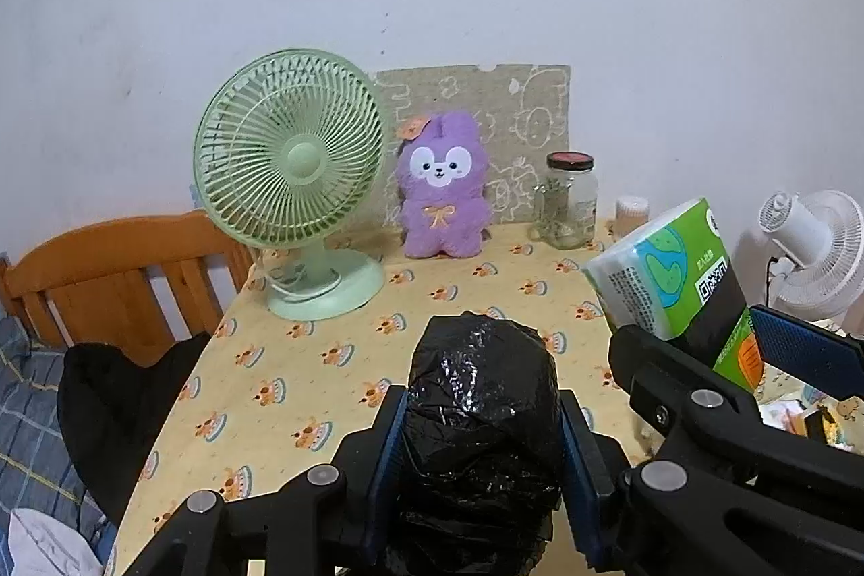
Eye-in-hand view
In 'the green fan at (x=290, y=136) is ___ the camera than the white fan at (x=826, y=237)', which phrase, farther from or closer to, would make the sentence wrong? farther from
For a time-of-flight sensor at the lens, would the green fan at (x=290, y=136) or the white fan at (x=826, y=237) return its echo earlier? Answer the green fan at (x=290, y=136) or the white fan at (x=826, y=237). the green fan
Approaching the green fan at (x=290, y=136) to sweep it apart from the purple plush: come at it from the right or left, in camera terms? right
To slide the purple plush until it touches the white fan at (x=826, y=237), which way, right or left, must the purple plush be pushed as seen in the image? right
